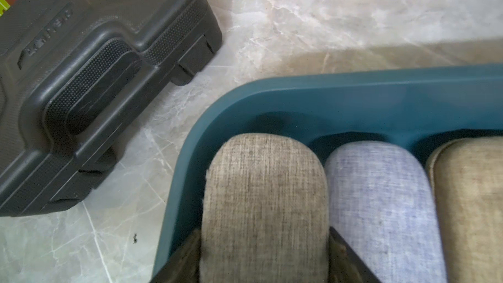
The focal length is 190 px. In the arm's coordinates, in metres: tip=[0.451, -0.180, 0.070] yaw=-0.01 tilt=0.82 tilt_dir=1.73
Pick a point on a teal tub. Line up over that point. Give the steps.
Teal tub: at (419, 108)
Going straight down, the gripper lands at: (263, 238)
Offset right in the picture ≈ 0.084 m
Offset up in the picture ≈ 0.060 m
Picture right, in the arm's axes = (cos(yaw), sin(yaw)) = (cos(-0.01), sin(-0.01)) = (1.000, -0.010)
Picture up, in the arm's axes = (-sin(yaw), cos(yaw)) = (0.010, 1.000)
Move = offset right × picture right + offset up × picture up = 0.084 × (1.000, -0.010) + 0.060 × (0.010, 1.000) = (0.085, 0.059) m
New position = tip + move = (0.451, -0.180) + (0.085, 0.059) = (0.536, -0.121) m
Length of the move = √(0.085² + 0.059²) = 0.103 m
Lined up before moving (within 0.02 m)? 0.103 ≥ 0.02, so no
